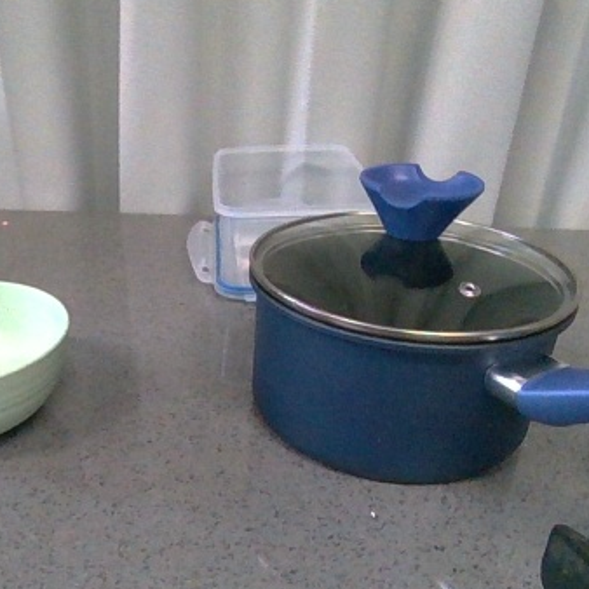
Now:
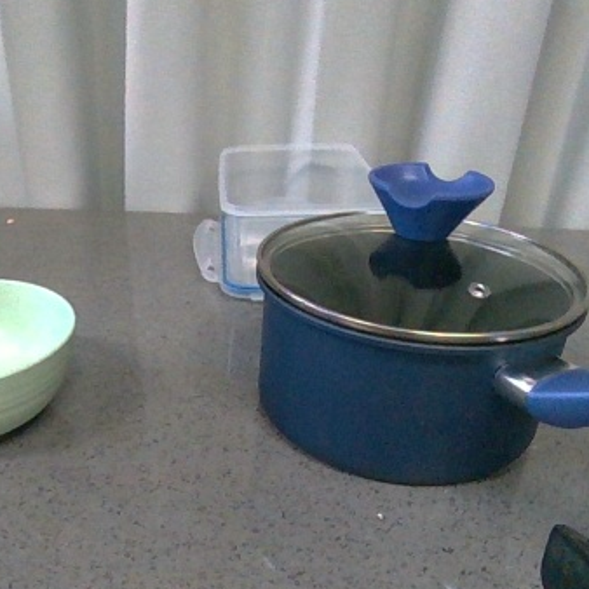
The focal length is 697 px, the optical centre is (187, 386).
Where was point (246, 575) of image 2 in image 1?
[239, 574]
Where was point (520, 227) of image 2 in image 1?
[512, 227]
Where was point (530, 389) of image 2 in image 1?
[520, 387]
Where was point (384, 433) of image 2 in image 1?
[376, 431]
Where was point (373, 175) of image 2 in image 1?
[364, 175]
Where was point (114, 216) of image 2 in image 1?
[108, 218]
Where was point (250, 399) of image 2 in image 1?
[243, 400]
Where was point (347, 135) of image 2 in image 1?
[341, 136]
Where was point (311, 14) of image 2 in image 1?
[303, 16]
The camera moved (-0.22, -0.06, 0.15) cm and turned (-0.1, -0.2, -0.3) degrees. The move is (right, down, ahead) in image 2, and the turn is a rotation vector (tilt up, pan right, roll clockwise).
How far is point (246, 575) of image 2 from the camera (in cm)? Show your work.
Match in image 1: (239, 574)
Lens distortion: small
Corrected for the turn = (239, 574) rotated by (0.1, 0.2, 0.3) degrees = (240, 573)
Parallax in x = 240 − 246 = -6 px, too small to triangulate
Depth by eye ≈ 29.8 cm
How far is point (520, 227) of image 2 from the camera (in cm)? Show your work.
Match in image 1: (512, 227)
Lens distortion: small
Corrected for the turn = (512, 227) rotated by (0.1, 0.2, 0.3) degrees = (516, 227)
Parallax in x = 516 − 520 = -4 px, too small to triangulate
Depth by eye ≈ 71.6 cm
